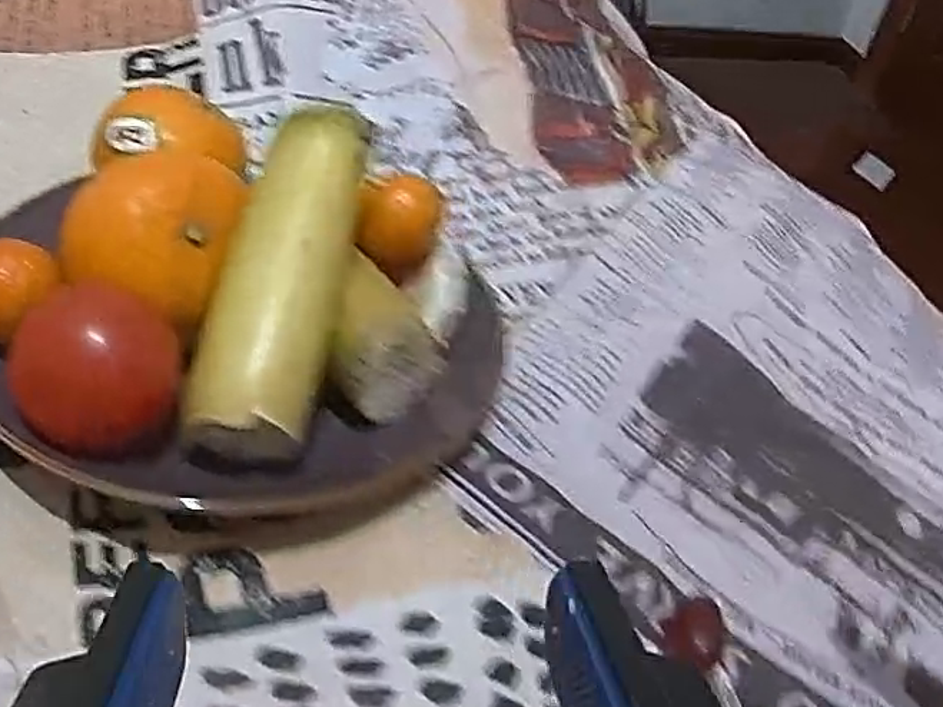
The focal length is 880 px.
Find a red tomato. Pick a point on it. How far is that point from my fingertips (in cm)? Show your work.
Where the fingertips would meet: at (369, 587), depth ≈ 13.1 cm
Red tomato: at (89, 367), depth ≈ 22.7 cm
Forward = object depth − fingertip depth = 22.7 − 13.1 = 9.6 cm
Right of the fingertips ≈ -7.5 cm
Down from the fingertips ≈ -3.3 cm
Total distance = √(forward² + right² + down²) = √(9.6² + (-7.5)² + (-3.3)²) = 12.6 cm
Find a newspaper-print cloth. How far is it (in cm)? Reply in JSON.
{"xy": [723, 351], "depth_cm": 33.8}
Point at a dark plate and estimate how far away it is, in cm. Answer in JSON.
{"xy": [457, 408], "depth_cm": 27.8}
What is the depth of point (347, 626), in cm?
23.7
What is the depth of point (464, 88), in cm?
43.0
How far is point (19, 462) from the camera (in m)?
0.257
